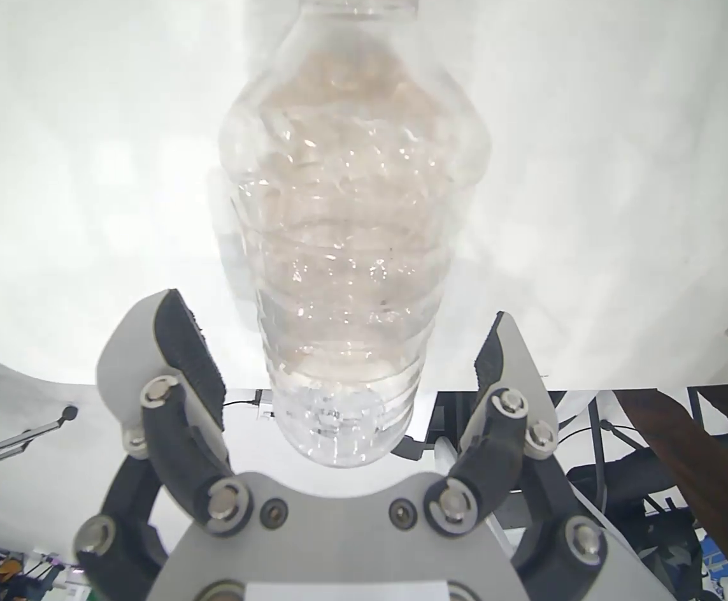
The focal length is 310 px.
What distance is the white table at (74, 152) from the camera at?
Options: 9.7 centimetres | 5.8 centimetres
9.7 centimetres
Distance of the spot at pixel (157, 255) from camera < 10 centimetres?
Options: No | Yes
No
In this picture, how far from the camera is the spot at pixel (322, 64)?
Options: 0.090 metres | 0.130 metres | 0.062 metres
0.090 metres
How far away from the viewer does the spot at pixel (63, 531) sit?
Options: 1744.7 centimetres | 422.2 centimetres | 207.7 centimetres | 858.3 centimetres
207.7 centimetres
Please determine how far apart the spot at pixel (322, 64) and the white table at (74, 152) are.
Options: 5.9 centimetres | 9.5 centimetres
9.5 centimetres
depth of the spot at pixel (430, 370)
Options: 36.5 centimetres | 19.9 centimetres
19.9 centimetres
